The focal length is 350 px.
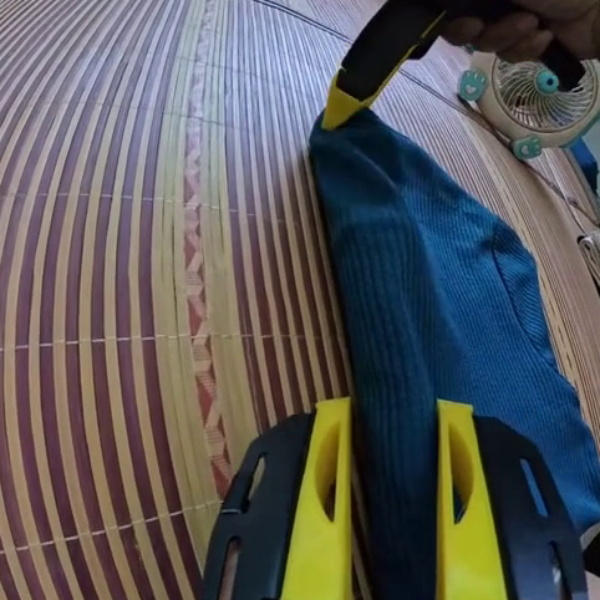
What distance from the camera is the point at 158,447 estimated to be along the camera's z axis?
0.561 feet

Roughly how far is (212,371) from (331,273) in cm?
12.9

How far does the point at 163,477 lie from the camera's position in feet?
0.540

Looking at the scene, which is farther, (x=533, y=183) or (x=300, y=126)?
(x=533, y=183)

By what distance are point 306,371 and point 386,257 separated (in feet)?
0.313

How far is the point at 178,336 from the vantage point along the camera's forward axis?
204 mm

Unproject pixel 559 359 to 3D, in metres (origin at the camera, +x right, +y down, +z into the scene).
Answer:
(0.405, 0.072, 0.443)

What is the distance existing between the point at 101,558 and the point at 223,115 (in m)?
0.337

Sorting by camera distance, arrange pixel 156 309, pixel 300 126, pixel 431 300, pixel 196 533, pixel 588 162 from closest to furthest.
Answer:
pixel 196 533 → pixel 156 309 → pixel 431 300 → pixel 300 126 → pixel 588 162

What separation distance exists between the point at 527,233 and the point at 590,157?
1364 mm

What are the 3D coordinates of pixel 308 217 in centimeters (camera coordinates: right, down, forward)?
(0.5, -7.0, 30.1)

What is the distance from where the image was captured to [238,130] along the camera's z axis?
30.8cm

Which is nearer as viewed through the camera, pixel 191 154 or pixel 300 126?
pixel 191 154

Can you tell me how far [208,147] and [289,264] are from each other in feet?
0.399

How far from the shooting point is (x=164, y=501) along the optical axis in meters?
0.159

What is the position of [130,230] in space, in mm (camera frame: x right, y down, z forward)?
(-109, -48, 218)

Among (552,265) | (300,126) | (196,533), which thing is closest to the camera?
(196,533)

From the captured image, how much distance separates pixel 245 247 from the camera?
0.256m

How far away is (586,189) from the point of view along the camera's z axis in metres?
1.315

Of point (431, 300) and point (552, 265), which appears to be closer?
point (431, 300)

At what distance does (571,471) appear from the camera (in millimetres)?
259

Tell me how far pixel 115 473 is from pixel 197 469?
4.5cm

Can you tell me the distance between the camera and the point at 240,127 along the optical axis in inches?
12.24
